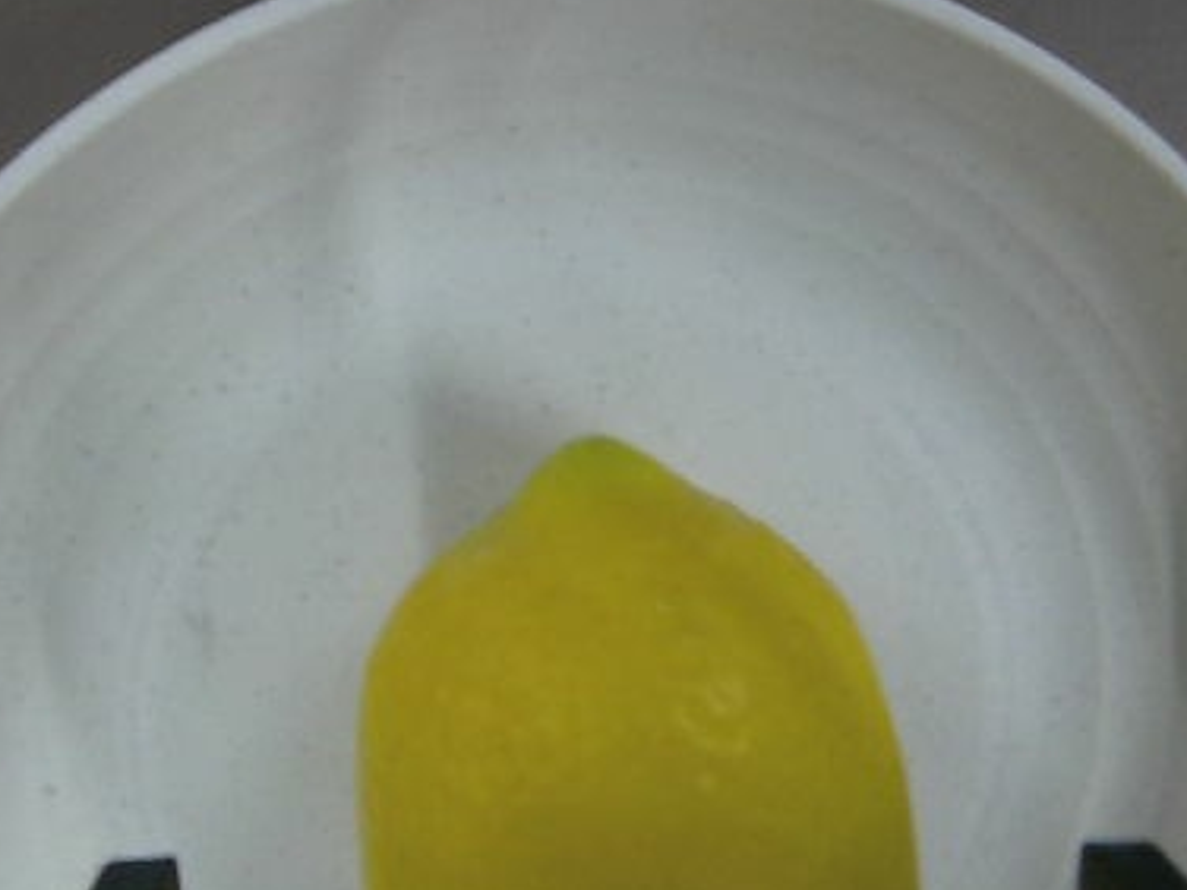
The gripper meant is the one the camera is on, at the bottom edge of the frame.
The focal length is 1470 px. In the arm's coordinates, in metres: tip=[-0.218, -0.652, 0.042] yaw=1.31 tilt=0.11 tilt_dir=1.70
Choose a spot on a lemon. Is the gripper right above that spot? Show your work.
Lemon: pixel (642, 866)
Spot straight below the gripper: (619, 881)
Offset right in the picture ≈ -0.001 m
Offset up in the picture ≈ 0.011 m
Picture right, in the arm's axes = (cos(yaw), sin(yaw)) = (cos(1.31), sin(1.31)) = (0.258, 0.966)
Picture up, in the arm's axes = (-sin(yaw), cos(yaw)) = (-0.966, 0.258)
Move = offset right × picture right + offset up × picture up = -0.001 × (0.258, 0.966) + 0.011 × (-0.966, 0.258) = (-0.011, 0.002) m
Goal = tip + move = (-0.218, -0.652) + (-0.011, 0.002) = (-0.229, -0.650) m
Length of the move = √((-0.011)² + 0.002²) = 0.011 m
Lined up (within 0.02 m)? 0.011 < 0.02, so yes
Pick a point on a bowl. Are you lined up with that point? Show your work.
Bowl: pixel (740, 209)
Spot straight below the gripper: (619, 881)
Offset right in the picture ≈ 0.022 m
Offset up in the picture ≈ 0.074 m
Picture right, in the arm's axes = (cos(yaw), sin(yaw)) = (cos(1.31), sin(1.31)) = (0.258, 0.966)
Picture up, in the arm's axes = (-sin(yaw), cos(yaw)) = (-0.966, 0.258)
Move = offset right × picture right + offset up × picture up = 0.022 × (0.258, 0.966) + 0.074 × (-0.966, 0.258) = (-0.066, 0.040) m
Goal = tip + move = (-0.218, -0.652) + (-0.066, 0.040) = (-0.284, -0.612) m
Length of the move = √((-0.066)² + 0.040²) = 0.077 m
Lined up (within 0.02 m)? 0.077 ≥ 0.02, so no
